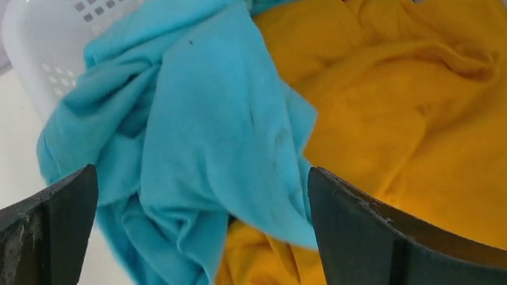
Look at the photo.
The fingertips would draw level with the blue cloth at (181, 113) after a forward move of 5.8 cm.
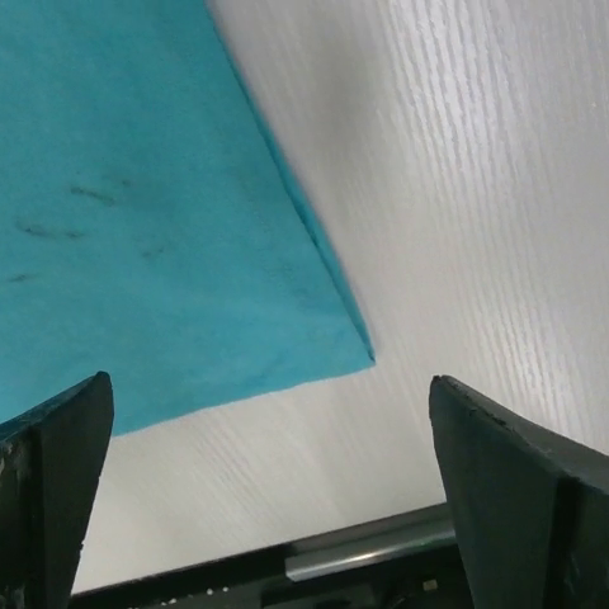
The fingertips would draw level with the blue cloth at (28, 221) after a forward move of 6.9 cm.
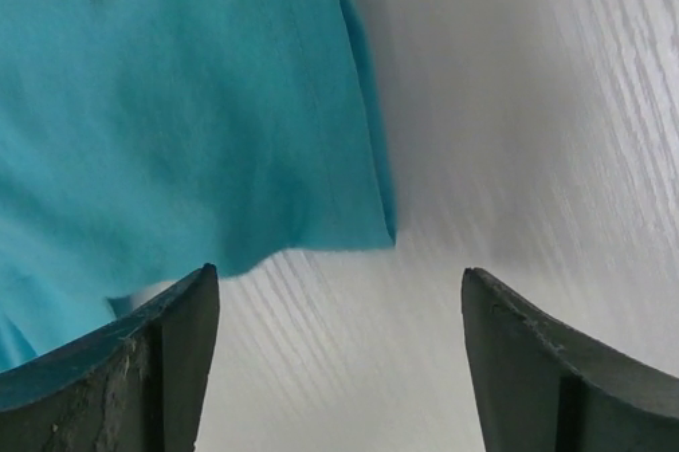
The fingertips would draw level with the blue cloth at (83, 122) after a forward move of 3.1 cm.
